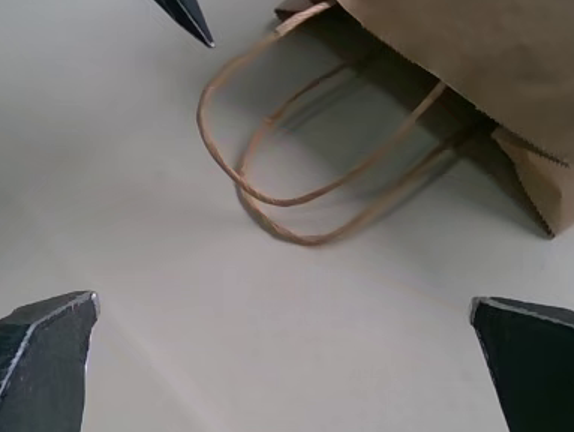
Query: What is the depth value of the point at (532,186), in m? Tell me briefly.
Result: About 0.265 m.
Query: How far away does the point at (164,263) sit from the point where this was shot, in m? Tell me briefly.
Result: Its depth is about 0.265 m.
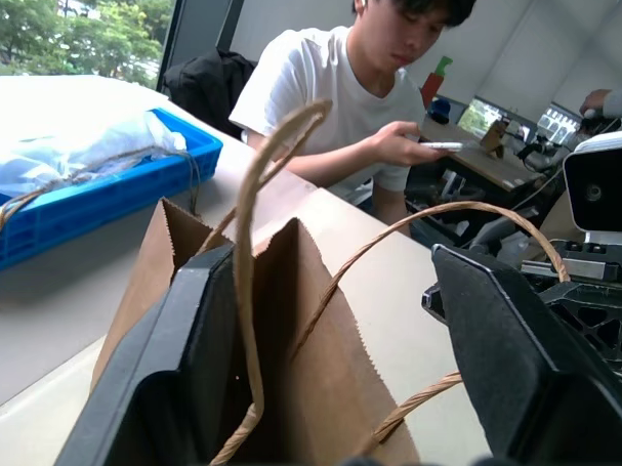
Query: What is the depth value of the point at (34,311), in m? Tell me briefly.
Result: About 0.290 m.
Query: How far away does the point at (44,237) sit from the point where this was shot, in m? Tell me briefly.
Result: Its depth is about 0.327 m.
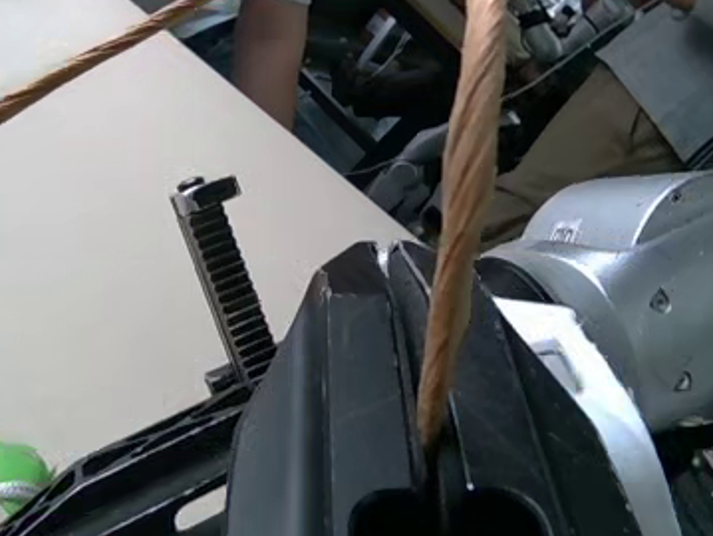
Query: What is the depth value of the point at (588,509), in m? Tell me briefly.
Result: About 0.062 m.
Query: How far away does the point at (630,153) sit from the point where this was shot, in m? Tell me briefly.
Result: Its depth is about 1.200 m.
